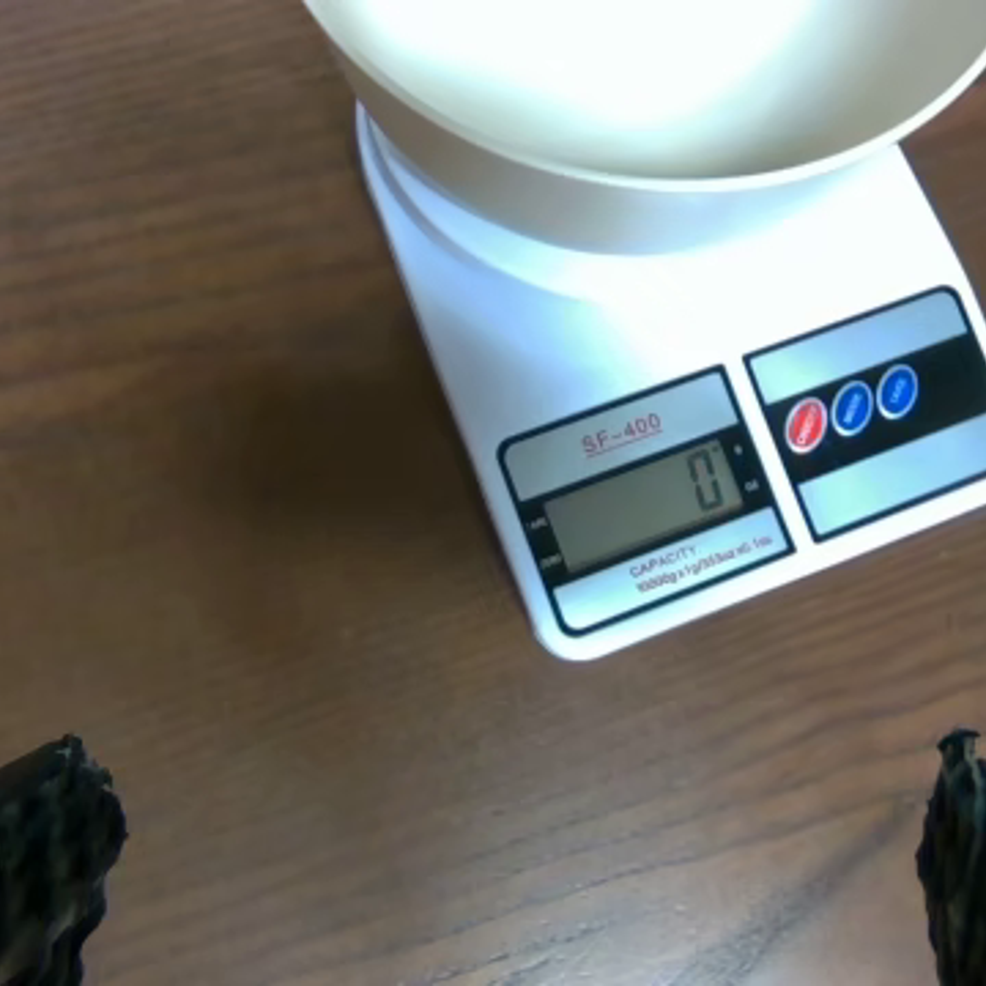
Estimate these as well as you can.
the move from the white scale @ (x=735, y=406) to the display @ (x=634, y=508) in camera left/right, up/down, forward/back? (in cm) 2.9 cm left / 2.8 cm down / 0.6 cm back
Is a gripper opening of 4 cm too small to fit around the display? (Y/N) N
